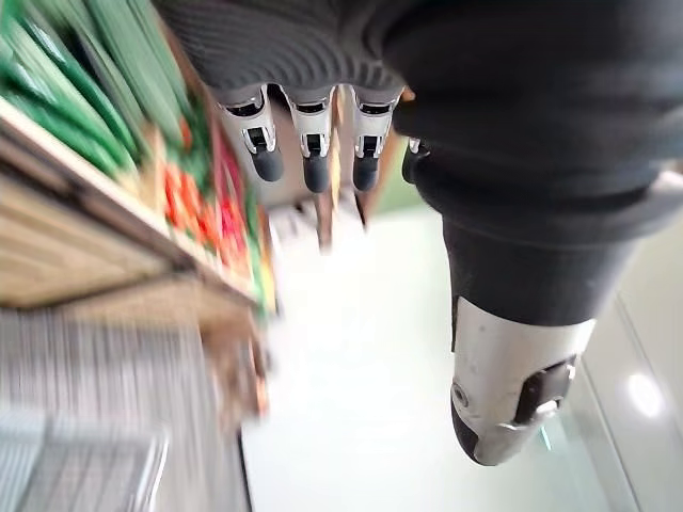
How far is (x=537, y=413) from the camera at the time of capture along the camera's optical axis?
106mm

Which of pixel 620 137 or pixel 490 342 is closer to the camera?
pixel 620 137

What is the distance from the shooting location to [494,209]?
0.214 ft

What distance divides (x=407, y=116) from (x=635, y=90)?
0.117 feet

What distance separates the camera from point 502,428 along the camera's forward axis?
11.6cm

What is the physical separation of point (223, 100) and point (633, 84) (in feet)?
0.343

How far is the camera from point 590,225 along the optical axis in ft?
0.197

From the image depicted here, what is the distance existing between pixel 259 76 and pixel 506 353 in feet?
0.328

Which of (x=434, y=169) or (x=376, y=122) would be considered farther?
(x=376, y=122)

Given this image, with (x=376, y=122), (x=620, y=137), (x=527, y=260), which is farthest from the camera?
(x=376, y=122)

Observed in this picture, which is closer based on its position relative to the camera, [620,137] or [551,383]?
[620,137]

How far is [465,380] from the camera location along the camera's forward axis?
0.365ft

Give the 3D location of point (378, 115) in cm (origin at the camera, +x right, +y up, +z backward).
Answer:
(1.2, 6.5, -14.0)

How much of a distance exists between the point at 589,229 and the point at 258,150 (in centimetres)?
14.1

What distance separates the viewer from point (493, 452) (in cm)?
12.9

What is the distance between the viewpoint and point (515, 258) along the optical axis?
0.072 meters

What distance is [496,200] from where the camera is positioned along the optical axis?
0.211 ft

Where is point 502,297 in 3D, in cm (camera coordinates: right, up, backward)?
(3.7, -0.8, -8.0)

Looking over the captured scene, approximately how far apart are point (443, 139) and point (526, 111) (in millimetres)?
16

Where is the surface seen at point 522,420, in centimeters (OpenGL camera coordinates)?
(5.9, -5.3, -11.1)

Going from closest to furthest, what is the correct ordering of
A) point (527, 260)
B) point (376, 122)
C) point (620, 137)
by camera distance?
point (620, 137) < point (527, 260) < point (376, 122)

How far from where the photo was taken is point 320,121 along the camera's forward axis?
150mm

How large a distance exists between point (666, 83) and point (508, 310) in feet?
0.171
